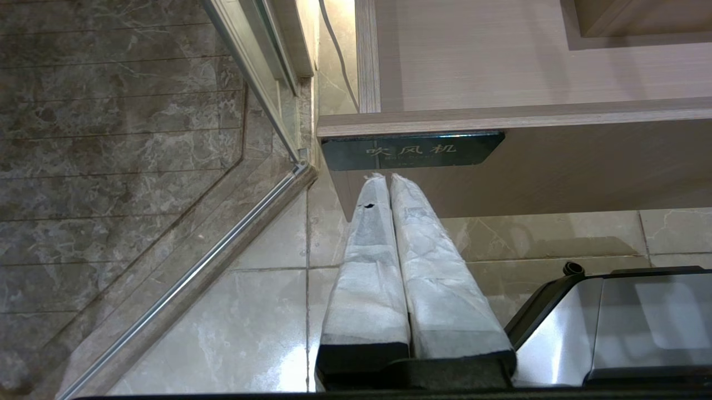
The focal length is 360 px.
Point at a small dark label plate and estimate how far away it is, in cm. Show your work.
Pixel: (448, 149)
Opposite edges: (324, 155), (496, 146)
Span in the image = √((496 − 324)² + (155 − 146)²) = 172 px
Actual span ≈ 10.0 cm
Distance = focal length × actual span / span in the image = 360 × 10.0 / 172 = 20.9 cm
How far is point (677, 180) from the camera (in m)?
0.275
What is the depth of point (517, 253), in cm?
59.2
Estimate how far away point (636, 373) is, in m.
0.328
